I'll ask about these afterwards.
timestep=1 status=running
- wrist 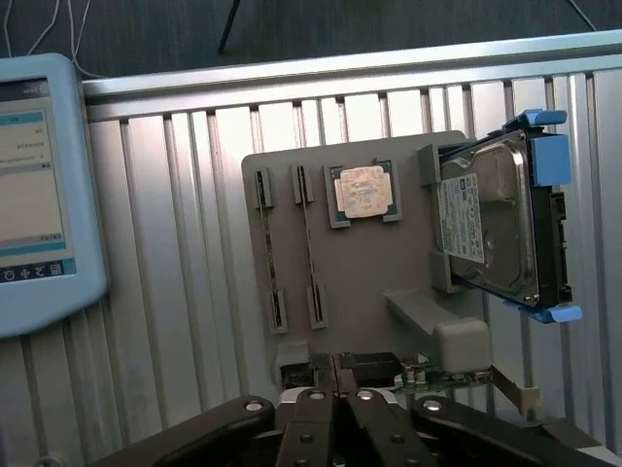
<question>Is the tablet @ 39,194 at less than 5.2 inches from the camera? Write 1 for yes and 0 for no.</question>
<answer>0</answer>
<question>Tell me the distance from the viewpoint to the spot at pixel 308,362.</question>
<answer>12.6 inches.</answer>
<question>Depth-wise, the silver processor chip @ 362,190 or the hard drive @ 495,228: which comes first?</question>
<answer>The hard drive.</answer>
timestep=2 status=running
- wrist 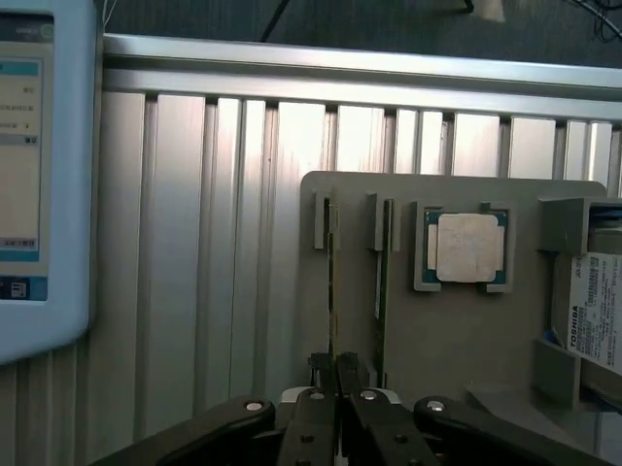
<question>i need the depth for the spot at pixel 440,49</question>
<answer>43.0 inches.</answer>
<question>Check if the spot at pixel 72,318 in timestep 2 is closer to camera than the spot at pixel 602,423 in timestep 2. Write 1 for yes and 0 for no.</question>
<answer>1</answer>
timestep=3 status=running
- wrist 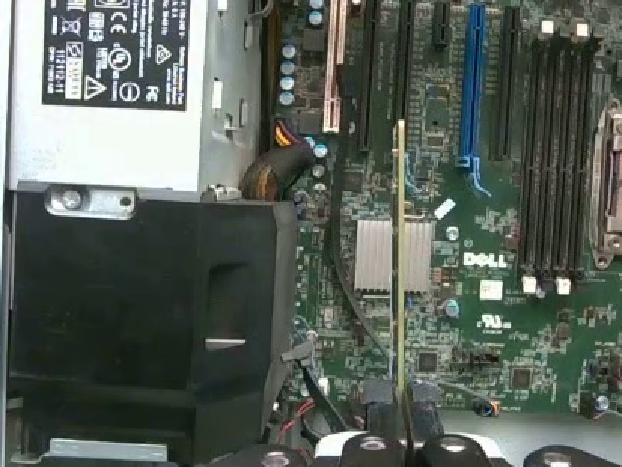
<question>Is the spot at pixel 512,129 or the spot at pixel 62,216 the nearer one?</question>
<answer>The spot at pixel 62,216.</answer>
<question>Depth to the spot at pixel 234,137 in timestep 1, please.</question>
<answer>13.8 inches.</answer>
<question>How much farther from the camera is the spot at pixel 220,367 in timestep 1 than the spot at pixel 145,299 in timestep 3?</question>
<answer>5.6 inches.</answer>
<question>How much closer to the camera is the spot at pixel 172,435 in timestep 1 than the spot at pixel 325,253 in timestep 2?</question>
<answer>6.6 inches.</answer>
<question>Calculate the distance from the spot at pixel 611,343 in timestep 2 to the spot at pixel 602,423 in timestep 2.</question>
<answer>4.4 inches.</answer>
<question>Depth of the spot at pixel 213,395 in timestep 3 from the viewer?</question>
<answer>9.1 inches.</answer>
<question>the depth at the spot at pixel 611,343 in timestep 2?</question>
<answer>7.9 inches.</answer>
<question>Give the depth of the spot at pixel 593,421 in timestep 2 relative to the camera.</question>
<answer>10.5 inches.</answer>
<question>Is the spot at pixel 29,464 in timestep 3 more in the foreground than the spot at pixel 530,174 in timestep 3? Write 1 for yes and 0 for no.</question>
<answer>1</answer>
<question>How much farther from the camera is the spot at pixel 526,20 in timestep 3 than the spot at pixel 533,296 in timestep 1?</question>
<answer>5.0 inches.</answer>
